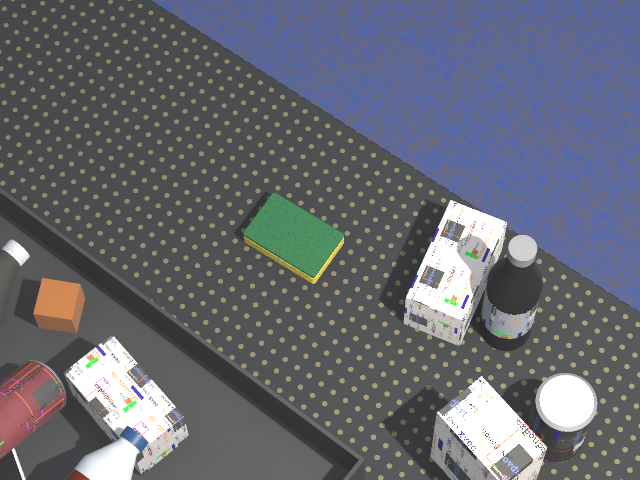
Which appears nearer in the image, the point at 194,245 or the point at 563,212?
the point at 194,245

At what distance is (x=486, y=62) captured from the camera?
3371 millimetres

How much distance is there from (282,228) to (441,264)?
0.666 ft

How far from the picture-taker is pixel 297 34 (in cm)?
339.9

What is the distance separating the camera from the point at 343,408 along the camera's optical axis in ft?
6.956

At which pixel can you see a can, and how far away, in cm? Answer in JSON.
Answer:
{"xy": [563, 415], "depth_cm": 198.6}

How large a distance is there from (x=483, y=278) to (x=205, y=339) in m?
0.329

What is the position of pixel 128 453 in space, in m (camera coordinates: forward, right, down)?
(1.991, -0.204, 0.228)

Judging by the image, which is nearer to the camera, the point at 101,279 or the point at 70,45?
the point at 101,279

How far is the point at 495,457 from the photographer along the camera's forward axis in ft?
6.333

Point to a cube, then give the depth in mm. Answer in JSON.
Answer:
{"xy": [59, 305], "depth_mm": 2123}

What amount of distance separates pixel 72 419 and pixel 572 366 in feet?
1.881

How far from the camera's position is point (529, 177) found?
327.9 centimetres

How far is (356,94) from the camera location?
3.348m

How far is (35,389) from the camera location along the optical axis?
205.5 centimetres

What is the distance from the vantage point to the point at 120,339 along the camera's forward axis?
2154 millimetres

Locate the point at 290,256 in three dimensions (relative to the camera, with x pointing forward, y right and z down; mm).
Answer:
(2168, -34, 19)

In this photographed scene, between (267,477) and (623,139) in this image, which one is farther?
(623,139)

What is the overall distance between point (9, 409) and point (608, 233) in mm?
1481
